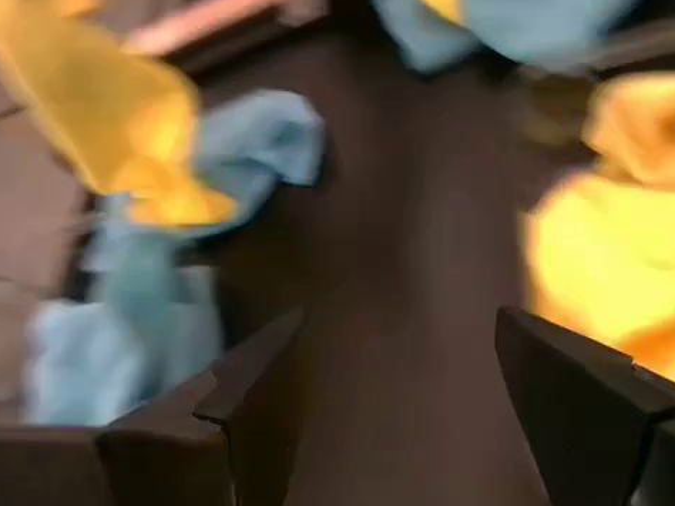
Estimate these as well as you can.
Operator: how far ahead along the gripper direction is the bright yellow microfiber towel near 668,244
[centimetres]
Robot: Around 10.7 centimetres to go.
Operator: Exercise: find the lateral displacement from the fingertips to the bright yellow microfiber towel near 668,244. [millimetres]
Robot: 134 millimetres to the right to line up with the bright yellow microfiber towel near 668,244.
